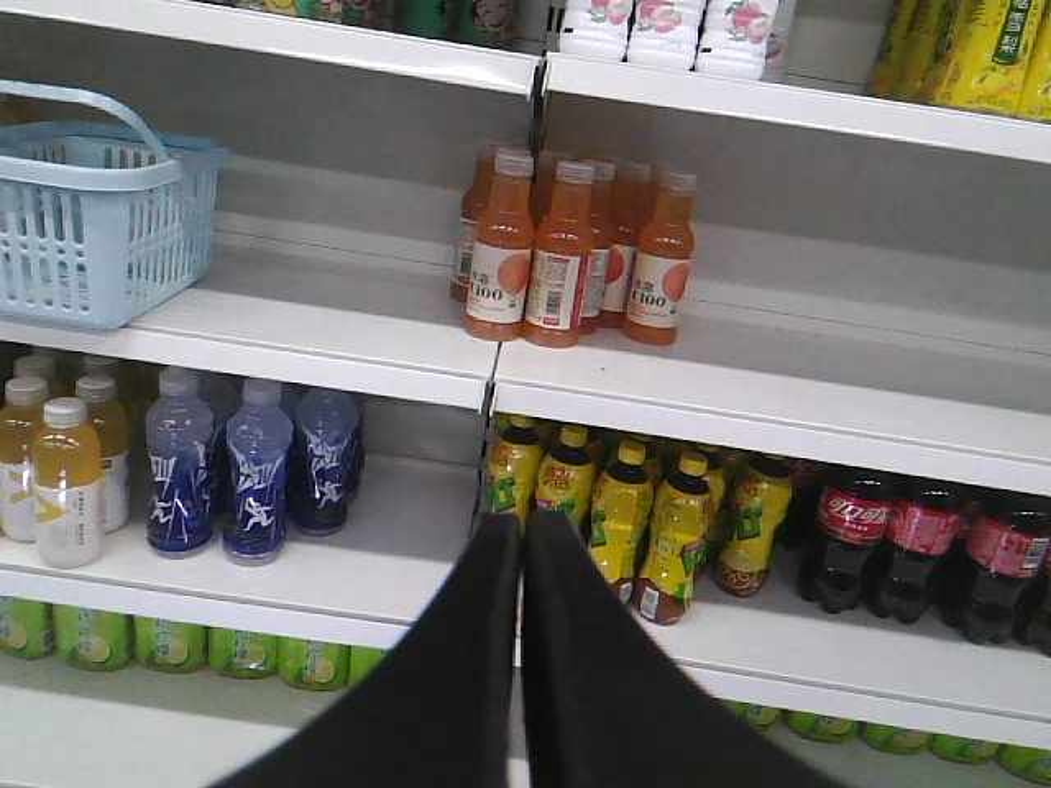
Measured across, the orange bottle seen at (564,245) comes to 58 mm.
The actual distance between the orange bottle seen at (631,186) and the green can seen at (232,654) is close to 804 mm.
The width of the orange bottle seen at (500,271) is 57 mm.
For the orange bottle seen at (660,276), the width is 58 mm.
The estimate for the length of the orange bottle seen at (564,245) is 197 mm.
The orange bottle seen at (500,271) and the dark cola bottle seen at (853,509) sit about 504 mm from each other.
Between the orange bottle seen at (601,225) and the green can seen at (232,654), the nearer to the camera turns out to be the orange bottle.
